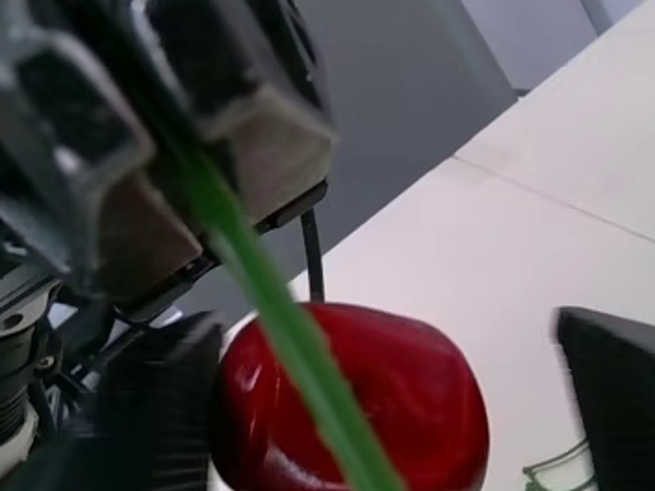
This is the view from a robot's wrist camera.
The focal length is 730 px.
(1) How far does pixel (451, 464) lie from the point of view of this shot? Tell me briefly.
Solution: About 8.0 cm.
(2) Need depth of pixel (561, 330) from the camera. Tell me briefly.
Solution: Looks like 10.1 cm.
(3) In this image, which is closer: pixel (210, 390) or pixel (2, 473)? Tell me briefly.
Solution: Pixel (210, 390) is nearer the lens.
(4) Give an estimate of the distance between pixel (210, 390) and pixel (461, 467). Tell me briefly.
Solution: Around 3.2 cm.
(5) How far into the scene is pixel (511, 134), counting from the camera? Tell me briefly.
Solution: I'd say 66.9 cm.
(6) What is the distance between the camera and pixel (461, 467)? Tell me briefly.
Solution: Around 8.1 cm.
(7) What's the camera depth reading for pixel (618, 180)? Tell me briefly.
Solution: The depth is 49.4 cm.
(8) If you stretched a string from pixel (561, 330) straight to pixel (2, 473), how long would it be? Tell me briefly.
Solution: ~19.5 cm
